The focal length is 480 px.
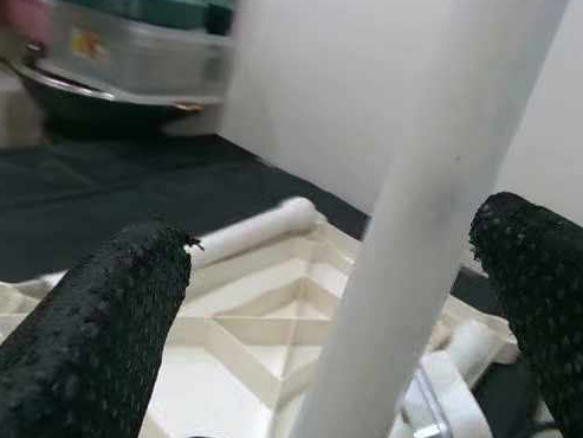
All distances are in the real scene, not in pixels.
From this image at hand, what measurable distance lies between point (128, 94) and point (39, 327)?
0.838 meters

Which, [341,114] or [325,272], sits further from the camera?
[341,114]

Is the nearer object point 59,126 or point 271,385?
point 271,385

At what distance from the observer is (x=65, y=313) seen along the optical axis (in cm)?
6.5

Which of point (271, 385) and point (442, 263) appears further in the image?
point (271, 385)

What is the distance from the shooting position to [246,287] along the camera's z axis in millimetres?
520

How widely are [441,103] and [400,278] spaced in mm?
39

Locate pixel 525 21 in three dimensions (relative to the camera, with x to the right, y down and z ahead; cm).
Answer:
(4.7, -4.0, 9.4)

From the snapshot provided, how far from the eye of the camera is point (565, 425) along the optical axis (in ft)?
0.232

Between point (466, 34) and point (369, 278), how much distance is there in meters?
0.057

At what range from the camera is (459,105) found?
0.324 feet

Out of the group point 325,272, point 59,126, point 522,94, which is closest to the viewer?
point 522,94

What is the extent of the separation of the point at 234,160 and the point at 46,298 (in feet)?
2.937

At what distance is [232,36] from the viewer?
0.937 metres

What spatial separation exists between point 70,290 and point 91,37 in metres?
0.848

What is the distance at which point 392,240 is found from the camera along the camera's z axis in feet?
0.352

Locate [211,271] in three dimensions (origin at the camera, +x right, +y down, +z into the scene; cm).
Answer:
(-8.2, 5.4, 49.9)

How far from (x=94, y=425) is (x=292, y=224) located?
553mm

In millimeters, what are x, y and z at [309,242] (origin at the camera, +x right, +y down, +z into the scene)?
(24, 30, 637)

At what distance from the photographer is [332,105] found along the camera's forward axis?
866mm

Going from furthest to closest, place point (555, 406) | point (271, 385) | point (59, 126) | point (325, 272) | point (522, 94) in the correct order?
point (59, 126) → point (325, 272) → point (271, 385) → point (522, 94) → point (555, 406)

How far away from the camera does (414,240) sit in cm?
10.5

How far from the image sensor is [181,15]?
842 mm
